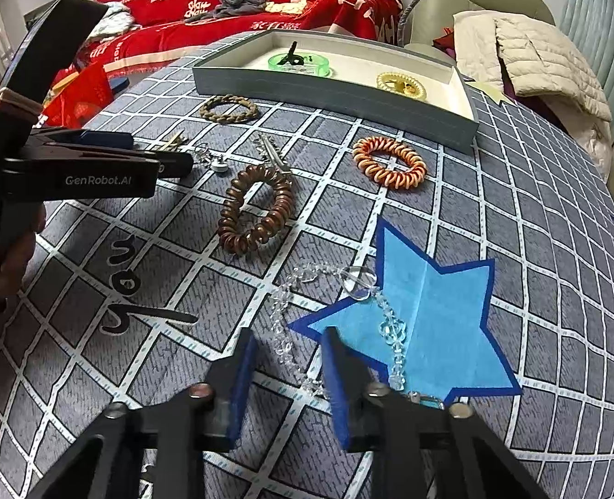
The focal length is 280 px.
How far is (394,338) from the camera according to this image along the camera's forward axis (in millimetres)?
129

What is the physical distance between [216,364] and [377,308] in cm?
8.3

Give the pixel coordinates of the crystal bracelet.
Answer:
[294, 293]

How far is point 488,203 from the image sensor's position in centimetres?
19.0

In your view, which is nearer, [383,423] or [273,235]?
[383,423]

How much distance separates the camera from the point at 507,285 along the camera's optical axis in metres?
0.15

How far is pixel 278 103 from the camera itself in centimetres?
25.1

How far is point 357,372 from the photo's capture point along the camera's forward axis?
89 millimetres

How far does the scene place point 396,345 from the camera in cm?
12.7

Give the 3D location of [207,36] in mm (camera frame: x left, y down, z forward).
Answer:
(411, -946, 927)

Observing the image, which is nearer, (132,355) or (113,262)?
(132,355)

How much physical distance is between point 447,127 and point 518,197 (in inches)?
3.51

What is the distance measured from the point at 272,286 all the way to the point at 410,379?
83 mm

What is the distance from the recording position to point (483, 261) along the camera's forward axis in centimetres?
15.9

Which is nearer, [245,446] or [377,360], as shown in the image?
[245,446]

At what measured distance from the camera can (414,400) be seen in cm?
11.0

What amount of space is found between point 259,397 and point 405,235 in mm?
122

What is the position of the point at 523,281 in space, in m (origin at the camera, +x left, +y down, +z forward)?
(-0.150, 0.019, 0.152)
